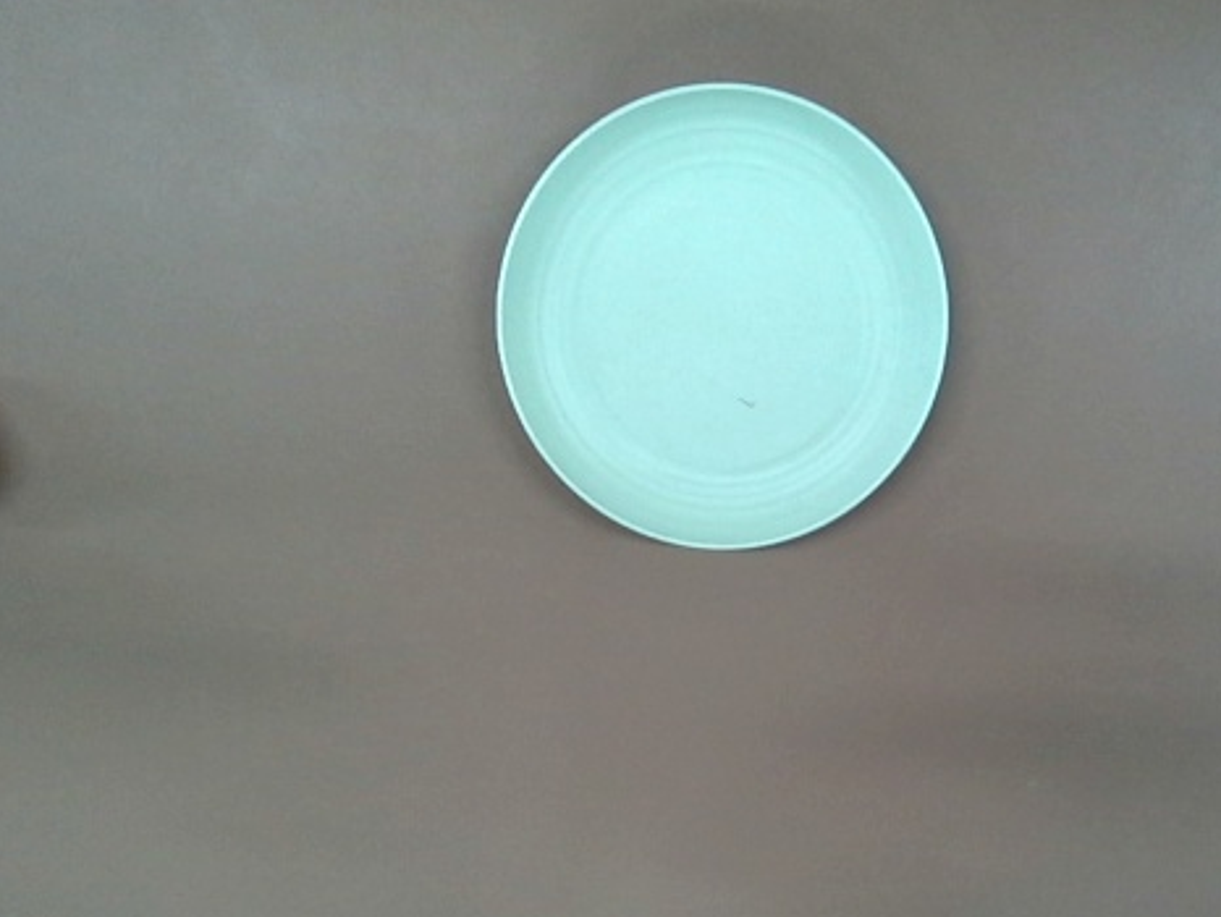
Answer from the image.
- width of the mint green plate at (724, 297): 226mm.
